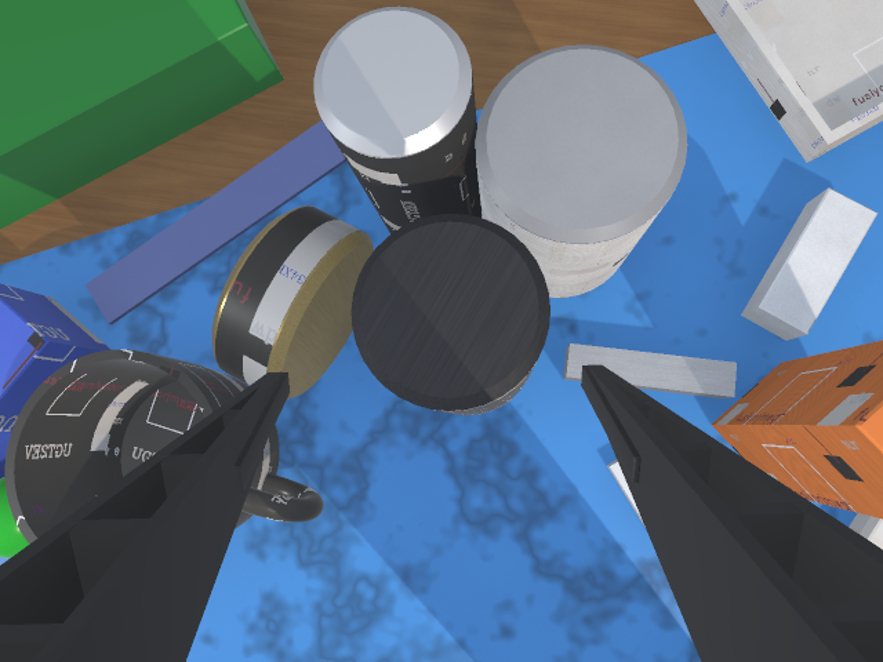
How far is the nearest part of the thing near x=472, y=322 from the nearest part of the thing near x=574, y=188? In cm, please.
0.7 centimeters
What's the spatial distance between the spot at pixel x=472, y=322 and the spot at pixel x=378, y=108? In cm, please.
7.5 centimeters
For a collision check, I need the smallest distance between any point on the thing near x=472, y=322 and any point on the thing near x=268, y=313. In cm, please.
2.3 centimeters
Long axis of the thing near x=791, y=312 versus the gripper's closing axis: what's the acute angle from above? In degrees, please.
57°
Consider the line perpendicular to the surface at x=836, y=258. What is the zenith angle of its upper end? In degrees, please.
0°
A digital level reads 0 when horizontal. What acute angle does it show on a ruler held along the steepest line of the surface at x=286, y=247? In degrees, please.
23°
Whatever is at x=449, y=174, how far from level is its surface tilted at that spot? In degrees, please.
90°
